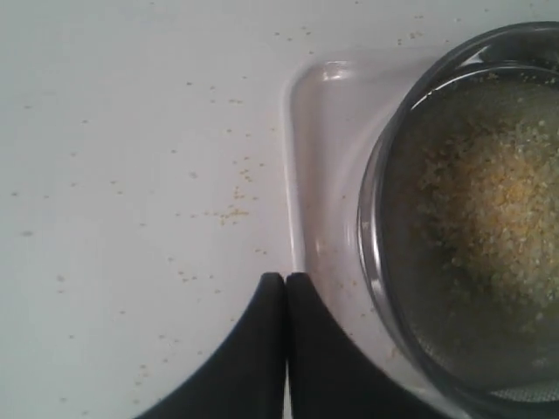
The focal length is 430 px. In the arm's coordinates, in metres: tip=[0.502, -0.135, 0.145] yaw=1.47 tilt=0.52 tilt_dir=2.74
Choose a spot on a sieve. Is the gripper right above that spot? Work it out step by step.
Sieve: pixel (487, 351)
Going straight down, the gripper lands at: (243, 277)
Error right in the picture ≈ 0.134 m
Error up in the picture ≈ -0.039 m
Picture right, in the arm's axes = (cos(yaw), sin(yaw)) = (cos(1.47), sin(1.47)) = (0.101, 0.995)
Picture up, in the arm's axes = (-sin(yaw), cos(yaw)) = (-0.995, 0.101)
Move = error right · picture right + error up · picture up = 0.134 · (0.101, 0.995) + (-0.039) · (-0.995, 0.101) = (0.052, 0.129) m
Target = tip + move = (0.502, -0.135) + (0.052, 0.129) = (0.554, -0.006) m
Distance to move = √(0.052² + 0.129²) = 0.139 m
Lined up (within 0.02 m)? 0.139 ≥ 0.02, so no
